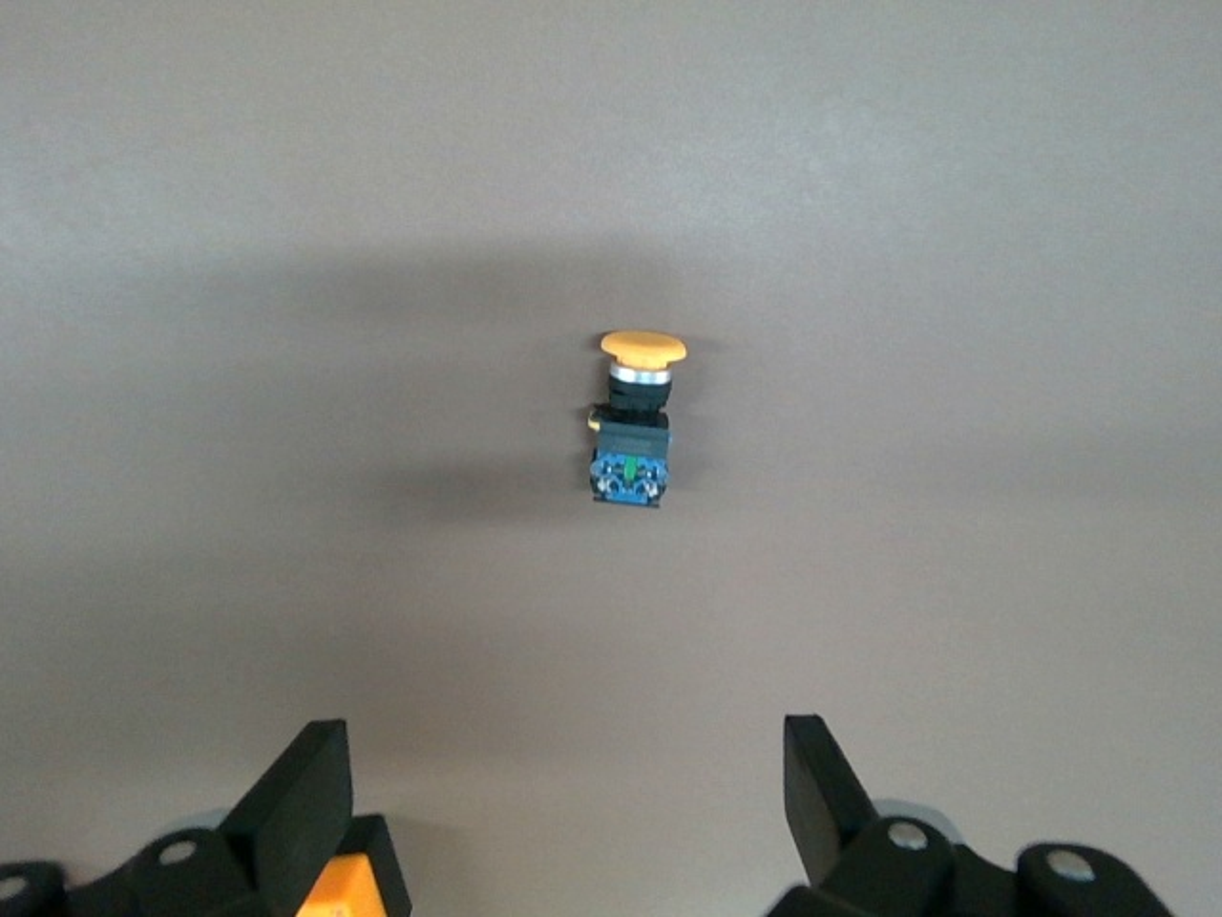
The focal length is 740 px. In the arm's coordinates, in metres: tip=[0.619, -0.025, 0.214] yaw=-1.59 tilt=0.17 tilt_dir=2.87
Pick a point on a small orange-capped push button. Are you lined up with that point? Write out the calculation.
Small orange-capped push button: pixel (346, 889)
Spot straight below the gripper: (605, 476)
Error right in the image: about -0.140 m
Error up in the image: about -0.222 m
Image right, in the arm's axes = (cos(yaw), sin(yaw)) = (cos(-1.59), sin(-1.59)) = (-0.019, -1.000)
Image up, in the arm's axes = (-sin(yaw), cos(yaw)) = (1.000, -0.019)
Move = error right * image right + error up * image up = -0.140 * (-0.019, -1.000) + (-0.222) * (1.000, -0.019) = (-0.219, 0.144) m
Target = tip + move = (0.619, -0.025) + (-0.219, 0.144) = (0.400, 0.119) m
Distance to move = sqrt((-0.219)^2 + 0.144^2) = 0.262 m
Lined up (within 0.02 m)? 0.262 >= 0.02, so no
